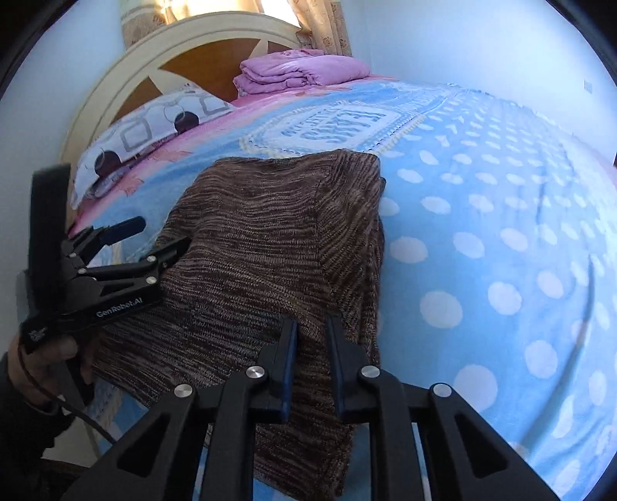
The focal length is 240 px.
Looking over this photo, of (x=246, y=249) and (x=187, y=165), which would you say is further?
(x=187, y=165)

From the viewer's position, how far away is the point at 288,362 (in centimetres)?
8.1

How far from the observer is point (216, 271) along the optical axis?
14.2 cm

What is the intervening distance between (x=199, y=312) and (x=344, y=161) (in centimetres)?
16.1

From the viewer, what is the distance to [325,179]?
17.6 cm

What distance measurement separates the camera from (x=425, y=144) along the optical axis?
0.928 feet

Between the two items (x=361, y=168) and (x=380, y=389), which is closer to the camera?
(x=380, y=389)

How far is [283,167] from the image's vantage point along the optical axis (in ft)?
0.69

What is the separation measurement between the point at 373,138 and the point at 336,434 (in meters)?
0.36

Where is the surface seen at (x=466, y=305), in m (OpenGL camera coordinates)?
(0.103, -0.027, -0.131)

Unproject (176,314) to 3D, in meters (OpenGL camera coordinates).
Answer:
(-0.085, -0.031, -0.130)

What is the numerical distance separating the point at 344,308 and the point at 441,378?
70 millimetres

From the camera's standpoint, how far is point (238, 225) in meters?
0.17

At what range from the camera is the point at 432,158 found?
25.7 cm

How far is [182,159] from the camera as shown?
38.3cm

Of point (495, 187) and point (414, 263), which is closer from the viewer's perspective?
point (414, 263)

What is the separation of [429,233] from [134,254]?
0.30 metres
